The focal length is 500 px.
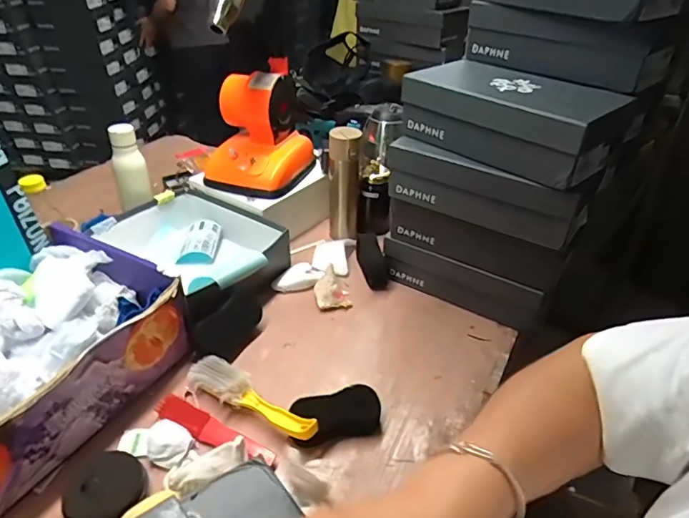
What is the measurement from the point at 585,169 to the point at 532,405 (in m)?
0.446

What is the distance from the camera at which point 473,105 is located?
71.3 centimetres

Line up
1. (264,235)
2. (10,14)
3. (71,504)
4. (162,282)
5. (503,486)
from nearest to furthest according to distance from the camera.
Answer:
(503,486)
(71,504)
(162,282)
(264,235)
(10,14)

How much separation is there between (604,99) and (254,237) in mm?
650

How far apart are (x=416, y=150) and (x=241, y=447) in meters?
0.499

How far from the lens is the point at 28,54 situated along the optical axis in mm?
2116

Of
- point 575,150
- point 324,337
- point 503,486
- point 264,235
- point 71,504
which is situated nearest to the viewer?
point 503,486

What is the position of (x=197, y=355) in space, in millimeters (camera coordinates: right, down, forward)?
(-230, 151, 788)

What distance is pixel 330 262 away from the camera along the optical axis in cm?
97.9

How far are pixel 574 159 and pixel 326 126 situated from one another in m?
0.741

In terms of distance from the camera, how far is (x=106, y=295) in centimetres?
79.4

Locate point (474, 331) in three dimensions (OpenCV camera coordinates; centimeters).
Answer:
(22.2, 12.3, 85.5)

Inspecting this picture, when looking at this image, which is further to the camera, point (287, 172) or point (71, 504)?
point (287, 172)

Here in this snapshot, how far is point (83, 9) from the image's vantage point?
6.648 ft

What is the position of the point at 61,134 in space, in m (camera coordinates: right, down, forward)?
(-1.302, -0.571, 2.316)

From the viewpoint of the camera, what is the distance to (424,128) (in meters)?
0.796

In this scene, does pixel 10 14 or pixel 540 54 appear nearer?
pixel 540 54

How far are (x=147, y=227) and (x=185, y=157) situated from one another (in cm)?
22.8

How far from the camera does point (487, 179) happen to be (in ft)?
2.416

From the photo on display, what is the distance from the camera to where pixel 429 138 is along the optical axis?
0.793 m

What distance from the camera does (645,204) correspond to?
0.933 metres

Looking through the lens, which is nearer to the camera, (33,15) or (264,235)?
(264,235)

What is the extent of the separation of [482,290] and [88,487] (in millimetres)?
635
